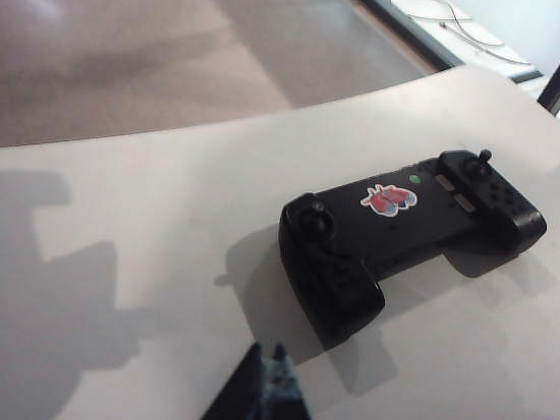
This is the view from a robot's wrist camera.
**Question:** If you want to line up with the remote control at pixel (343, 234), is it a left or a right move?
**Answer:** right

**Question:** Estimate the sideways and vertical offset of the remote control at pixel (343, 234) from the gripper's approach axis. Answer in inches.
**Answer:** 1.3 right, 4.8 down

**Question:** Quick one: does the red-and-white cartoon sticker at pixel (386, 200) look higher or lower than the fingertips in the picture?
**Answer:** higher

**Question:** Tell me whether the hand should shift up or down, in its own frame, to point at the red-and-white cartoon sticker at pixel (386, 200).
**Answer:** down

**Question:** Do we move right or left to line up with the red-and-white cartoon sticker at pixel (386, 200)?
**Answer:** right

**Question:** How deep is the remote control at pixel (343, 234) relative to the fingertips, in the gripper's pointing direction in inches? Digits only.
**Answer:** 8.3

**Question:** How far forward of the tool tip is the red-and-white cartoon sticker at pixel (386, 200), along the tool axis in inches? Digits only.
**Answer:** 10.3

